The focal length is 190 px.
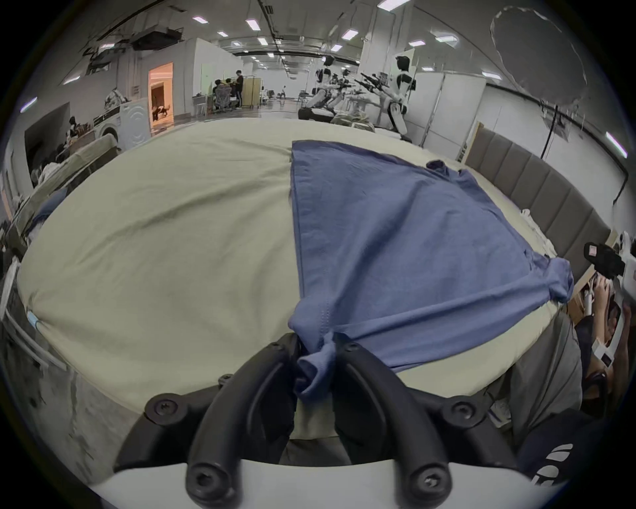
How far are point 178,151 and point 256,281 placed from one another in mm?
480

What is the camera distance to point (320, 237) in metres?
0.185

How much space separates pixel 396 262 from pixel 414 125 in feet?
13.907

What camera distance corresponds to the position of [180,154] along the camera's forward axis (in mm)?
336

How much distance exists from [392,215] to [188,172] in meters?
0.338

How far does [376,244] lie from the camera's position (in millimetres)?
189

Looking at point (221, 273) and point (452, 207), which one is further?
point (452, 207)

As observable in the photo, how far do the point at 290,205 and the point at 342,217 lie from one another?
0.205 feet

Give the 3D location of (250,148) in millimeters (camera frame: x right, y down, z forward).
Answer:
(-153, -243, 366)

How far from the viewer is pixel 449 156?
7.286 ft

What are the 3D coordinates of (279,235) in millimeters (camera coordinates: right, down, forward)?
(-38, -19, 178)

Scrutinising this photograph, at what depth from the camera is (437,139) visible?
94.59 inches

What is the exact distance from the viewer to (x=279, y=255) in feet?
0.534

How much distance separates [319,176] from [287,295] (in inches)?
7.95

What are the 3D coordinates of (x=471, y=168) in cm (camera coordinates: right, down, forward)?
(108.3, -61.3, 94.6)

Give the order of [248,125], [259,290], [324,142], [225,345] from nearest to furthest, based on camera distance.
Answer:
[225,345] → [259,290] → [324,142] → [248,125]

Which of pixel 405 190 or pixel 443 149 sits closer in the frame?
pixel 405 190

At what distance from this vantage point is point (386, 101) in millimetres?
1924

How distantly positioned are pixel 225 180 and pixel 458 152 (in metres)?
3.184

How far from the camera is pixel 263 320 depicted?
0.397 ft

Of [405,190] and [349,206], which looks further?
[405,190]

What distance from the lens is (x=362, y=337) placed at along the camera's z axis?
11.6 centimetres

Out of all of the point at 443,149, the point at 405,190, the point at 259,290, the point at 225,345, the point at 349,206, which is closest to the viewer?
the point at 225,345
